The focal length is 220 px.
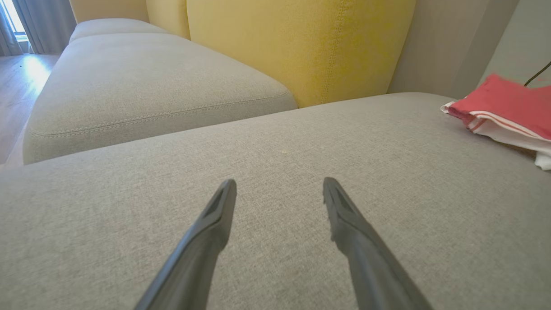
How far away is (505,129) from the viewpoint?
0.861 feet

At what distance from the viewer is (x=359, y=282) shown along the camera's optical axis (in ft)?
0.21

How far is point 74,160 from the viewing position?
0.704 feet

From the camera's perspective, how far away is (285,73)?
65.2cm

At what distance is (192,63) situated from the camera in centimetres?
61.8

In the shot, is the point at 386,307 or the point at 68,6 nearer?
the point at 386,307

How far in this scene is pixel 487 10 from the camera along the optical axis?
49.0cm

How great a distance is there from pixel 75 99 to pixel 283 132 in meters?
0.40

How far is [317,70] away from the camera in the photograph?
0.56 meters

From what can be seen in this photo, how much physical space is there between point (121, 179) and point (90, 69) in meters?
0.53

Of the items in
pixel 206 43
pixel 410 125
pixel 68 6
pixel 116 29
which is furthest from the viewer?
pixel 68 6

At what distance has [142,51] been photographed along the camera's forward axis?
2.383ft

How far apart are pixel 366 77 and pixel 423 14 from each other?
229 mm

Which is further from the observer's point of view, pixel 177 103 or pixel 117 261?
pixel 177 103

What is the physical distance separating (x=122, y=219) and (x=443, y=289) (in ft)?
0.67

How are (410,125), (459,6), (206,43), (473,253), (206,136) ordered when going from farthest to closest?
1. (206,43)
2. (459,6)
3. (410,125)
4. (206,136)
5. (473,253)

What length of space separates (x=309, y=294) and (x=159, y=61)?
0.69 metres

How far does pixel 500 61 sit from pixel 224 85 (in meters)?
0.82

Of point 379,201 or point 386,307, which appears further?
point 379,201

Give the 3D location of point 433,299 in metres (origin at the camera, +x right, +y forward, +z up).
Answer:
(0.086, 0.112, -0.079)

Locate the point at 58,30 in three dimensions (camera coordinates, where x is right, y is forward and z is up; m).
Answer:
(-2.481, 2.452, 1.435)

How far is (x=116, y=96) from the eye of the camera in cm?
41.2

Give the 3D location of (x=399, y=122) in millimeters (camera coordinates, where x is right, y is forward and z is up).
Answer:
(176, 312, 46)
